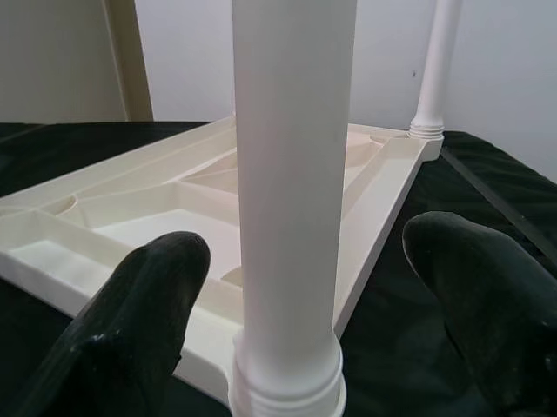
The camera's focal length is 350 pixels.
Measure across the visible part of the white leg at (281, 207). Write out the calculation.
True size ≈ 2.9 cm
Opposite edges: (240, 207), (341, 209)
Size in pixels = √((341 - 240)² + (209 - 207)²) = 101 px
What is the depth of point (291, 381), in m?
0.110
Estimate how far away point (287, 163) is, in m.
0.090
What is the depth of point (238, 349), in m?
0.121
